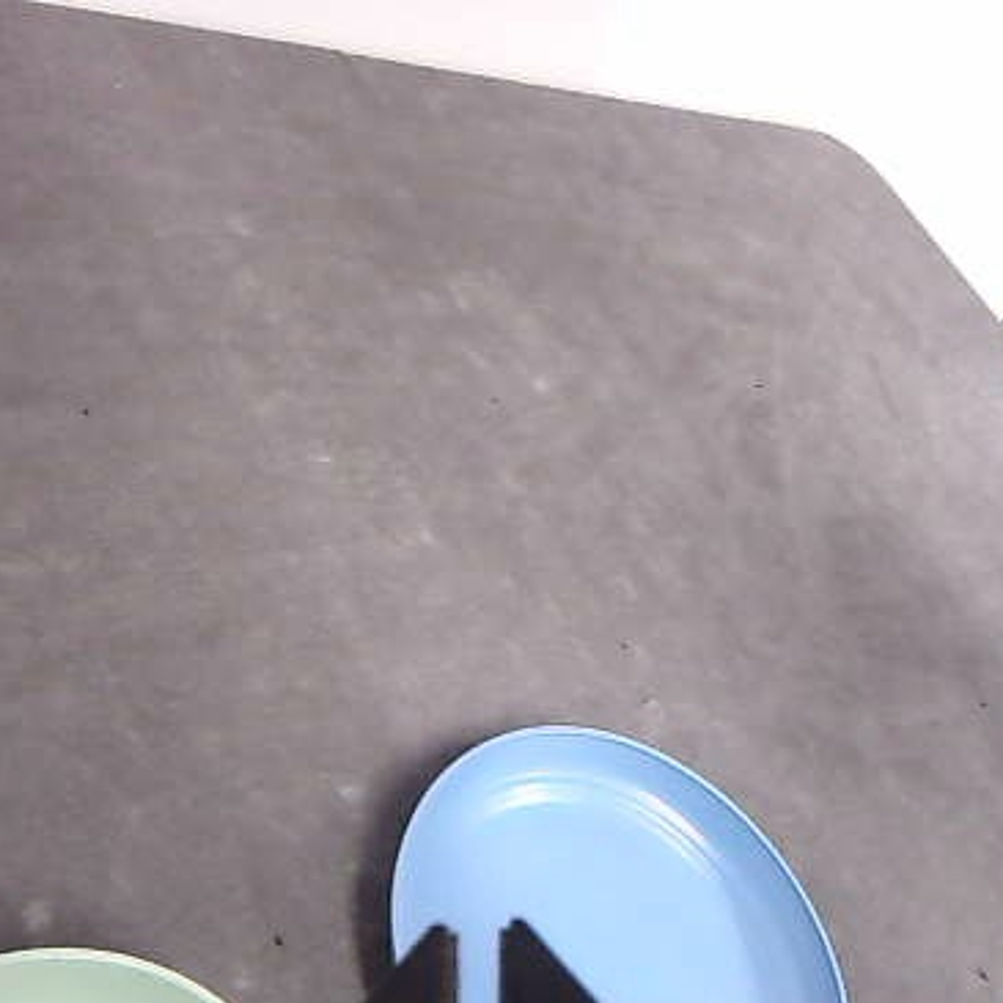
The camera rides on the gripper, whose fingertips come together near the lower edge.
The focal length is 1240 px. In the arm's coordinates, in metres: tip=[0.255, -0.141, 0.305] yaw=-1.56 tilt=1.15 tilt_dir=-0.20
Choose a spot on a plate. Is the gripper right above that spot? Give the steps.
Plate: pixel (575, 831)
Where the gripper would land: below the picture
Offset right in the picture ≈ 0.164 m
Offset up in the picture ≈ 0.235 m
Picture right, in the arm's axes = (cos(yaw), sin(yaw)) = (cos(-1.56), sin(-1.56)) = (0.011, -1.000)
Picture up, in the arm's axes = (-sin(yaw), cos(yaw)) = (1.000, 0.011)
Move = offset right · picture right + offset up · picture up = 0.164 · (0.011, -1.000) + 0.235 · (1.000, 0.011) = (0.237, -0.161) m
New position = tip + move = (0.255, -0.141) + (0.237, -0.161) = (0.492, -0.302) m
Distance to move = √(0.237² + (-0.161)²) = 0.287 m
Lined up (within 0.02 m)? 0.287 ≥ 0.02, so no
